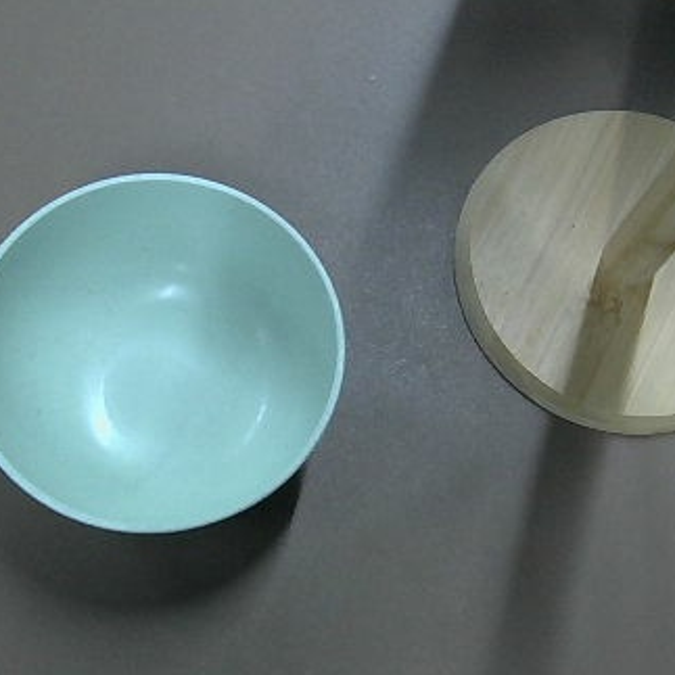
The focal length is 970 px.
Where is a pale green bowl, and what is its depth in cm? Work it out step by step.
Location: (153, 339)
Endpoints: (152, 174), (152, 531)
Size in pixels = 531 - 174 = 357 px
Physical size ~ 13.2 cm
Distance = focal length * physical size / size in pixels = 970 * 13.2 / 357 = 35.9 cm
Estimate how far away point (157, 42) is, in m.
0.44
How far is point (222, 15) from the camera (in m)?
0.45
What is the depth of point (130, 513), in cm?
34.9
